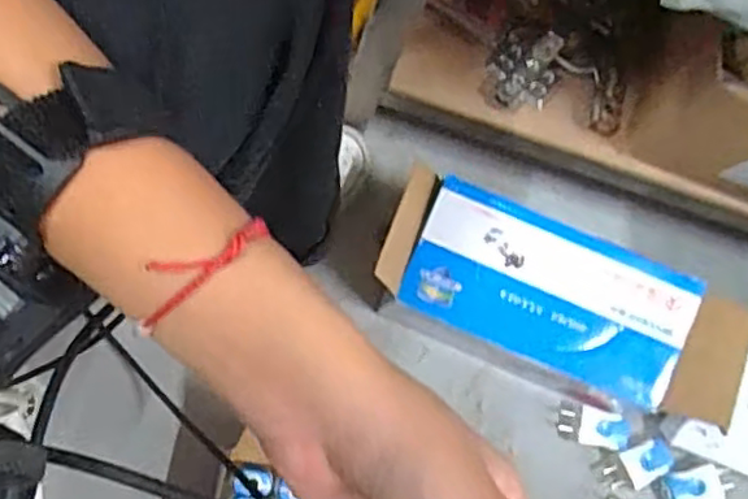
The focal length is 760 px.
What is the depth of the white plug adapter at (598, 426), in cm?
62.3
